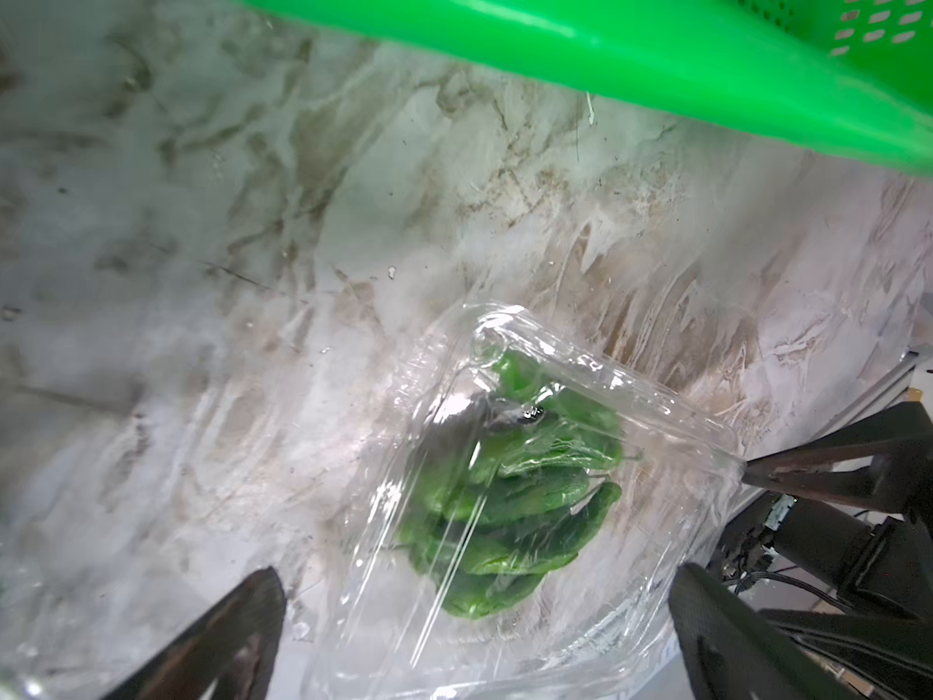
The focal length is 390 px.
Along the approach direction, how far is the green basket at (930, 76) past the fingertips? No need to be exact. Say it as you would aloud.
One hundred fifty-two millimetres

Where's the green basket at (930, 76) relative to the claw, left or right?
Right

Report the green basket at (930, 76)'s offset above or below the gripper's aim line in the gripper's frame. No need to be exact. Say it as you would aloud.
Up by one hundred sixteen millimetres

how far in front of the tool tip is the container at (553, 482), along the approach
No need to be exact. Say it as you would aloud.
Ninety-one millimetres

Side offset from my fingertips to the container at (553, 482)? No need to be exact. Say it as you would aloud.
Right by thirty-eight millimetres

